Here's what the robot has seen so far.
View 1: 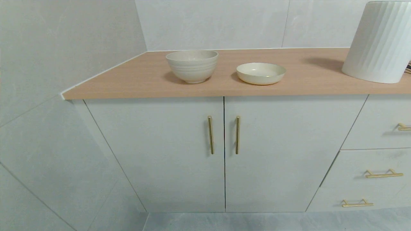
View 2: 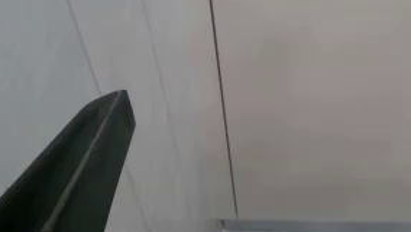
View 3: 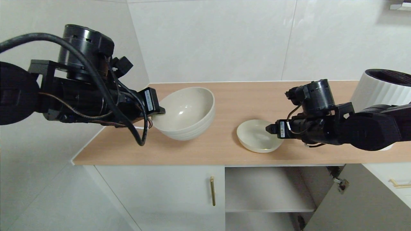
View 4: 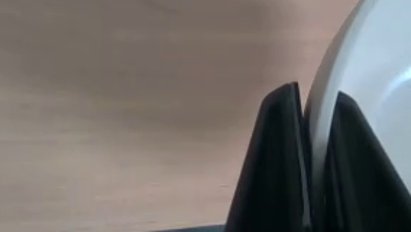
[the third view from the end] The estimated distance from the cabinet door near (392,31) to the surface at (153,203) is 289 mm.
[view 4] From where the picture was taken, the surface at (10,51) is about 208 mm away.
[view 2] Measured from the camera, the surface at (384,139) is 567 mm away.
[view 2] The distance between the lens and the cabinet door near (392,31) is 461 mm.
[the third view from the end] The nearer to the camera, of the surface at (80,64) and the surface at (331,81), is the surface at (80,64).
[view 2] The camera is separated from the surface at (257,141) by 593 mm.
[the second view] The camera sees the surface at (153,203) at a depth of 412 mm.
